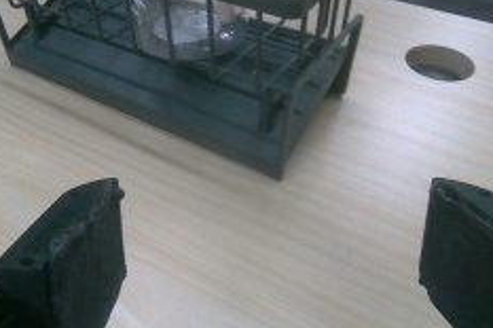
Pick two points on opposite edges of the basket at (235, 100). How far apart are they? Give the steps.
Physical span: about 24.5 cm
Opposite edges: (7, 49), (354, 49)
Span in pixels = 354 - 7 = 347 px
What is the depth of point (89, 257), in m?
0.080
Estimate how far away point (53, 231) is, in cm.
7.4
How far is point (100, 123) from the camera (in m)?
0.297
